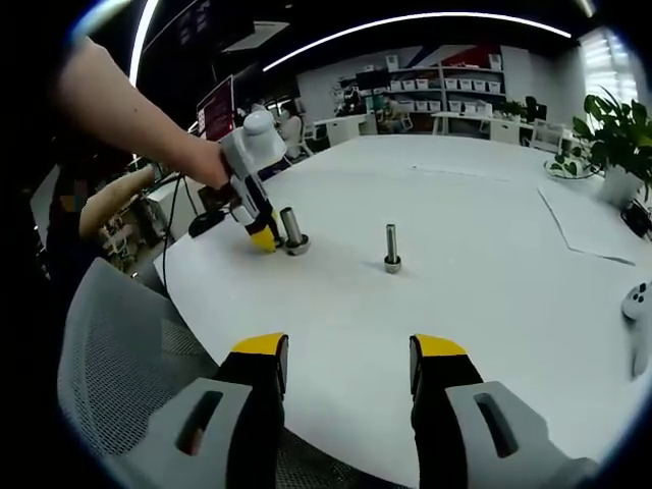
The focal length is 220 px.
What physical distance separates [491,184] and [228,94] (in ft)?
2.76

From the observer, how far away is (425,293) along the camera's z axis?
8.36 inches

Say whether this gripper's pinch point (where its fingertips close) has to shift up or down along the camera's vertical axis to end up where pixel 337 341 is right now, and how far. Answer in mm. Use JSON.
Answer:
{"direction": "down", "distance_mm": 38}

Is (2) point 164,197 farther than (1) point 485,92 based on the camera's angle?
No

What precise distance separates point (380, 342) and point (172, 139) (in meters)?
0.34

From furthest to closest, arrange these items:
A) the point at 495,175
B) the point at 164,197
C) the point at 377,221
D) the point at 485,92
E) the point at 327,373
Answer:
the point at 485,92
the point at 164,197
the point at 495,175
the point at 377,221
the point at 327,373

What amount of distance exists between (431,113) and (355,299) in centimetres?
548.6

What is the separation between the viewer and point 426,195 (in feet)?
1.29

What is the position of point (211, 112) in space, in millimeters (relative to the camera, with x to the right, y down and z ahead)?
(-525, -530, 635)

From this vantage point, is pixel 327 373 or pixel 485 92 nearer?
pixel 327 373

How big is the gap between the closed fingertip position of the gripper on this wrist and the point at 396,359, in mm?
67

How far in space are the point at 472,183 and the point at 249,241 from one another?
0.49 meters

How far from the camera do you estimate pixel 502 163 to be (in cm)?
49.3

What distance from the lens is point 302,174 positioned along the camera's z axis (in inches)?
26.50

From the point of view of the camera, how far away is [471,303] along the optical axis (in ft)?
0.61

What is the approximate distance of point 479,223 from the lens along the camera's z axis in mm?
288

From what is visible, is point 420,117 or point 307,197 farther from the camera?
point 420,117

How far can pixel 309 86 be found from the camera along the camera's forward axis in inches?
182.81

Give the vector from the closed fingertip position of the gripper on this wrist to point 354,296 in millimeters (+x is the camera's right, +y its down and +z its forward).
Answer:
(3, 3, 102)

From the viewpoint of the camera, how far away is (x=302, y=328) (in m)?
0.21

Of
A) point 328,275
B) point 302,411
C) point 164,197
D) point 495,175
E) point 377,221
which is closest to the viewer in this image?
point 302,411

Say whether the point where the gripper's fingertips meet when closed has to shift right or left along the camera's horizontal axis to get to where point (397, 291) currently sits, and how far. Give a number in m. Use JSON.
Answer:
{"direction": "right", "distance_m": 0.050}

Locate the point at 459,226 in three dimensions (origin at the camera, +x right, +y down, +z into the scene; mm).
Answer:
(182, -25, 292)

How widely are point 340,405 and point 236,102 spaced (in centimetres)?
83.1

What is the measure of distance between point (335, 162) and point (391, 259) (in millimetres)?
565

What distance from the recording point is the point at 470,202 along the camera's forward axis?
1.131 ft

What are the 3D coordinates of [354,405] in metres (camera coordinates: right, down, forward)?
(0.010, 0.128, 0.134)
